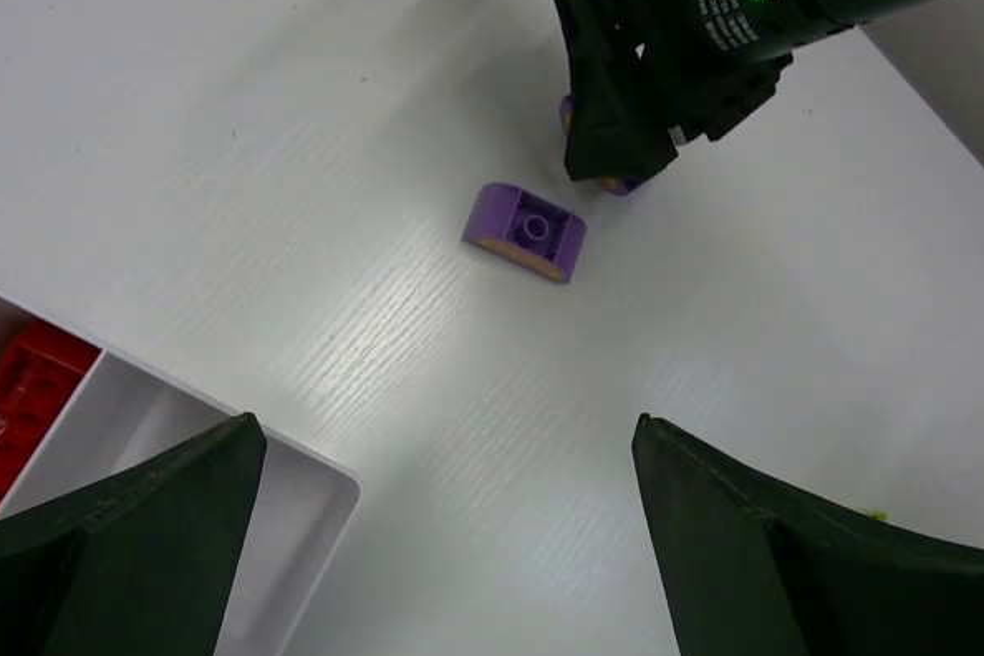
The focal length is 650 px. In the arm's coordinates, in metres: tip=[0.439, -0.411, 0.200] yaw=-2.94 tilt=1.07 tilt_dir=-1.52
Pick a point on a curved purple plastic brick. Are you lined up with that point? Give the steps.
Curved purple plastic brick: at (532, 232)
Going straight down, the gripper lands at: (365, 449)
Gap right in the image: about 0.085 m
Gap up in the image: about 0.114 m
Image right, in the arm's axes = (cos(yaw), sin(yaw)) = (cos(-2.94), sin(-2.94)) = (-0.980, -0.200)
Image up, in the arm's axes = (-sin(yaw), cos(yaw)) = (0.200, -0.980)
Move = gap right * image right + gap up * image up = 0.085 * (-0.980, -0.200) + 0.114 * (0.200, -0.980) = (-0.060, -0.129) m
Target = tip + move = (0.439, -0.411) + (-0.060, -0.129) = (0.379, -0.540) m
Distance to move = sqrt((-0.060)^2 + (-0.129)^2) = 0.142 m
Lined up (within 0.02 m)? 0.142 >= 0.02, so no
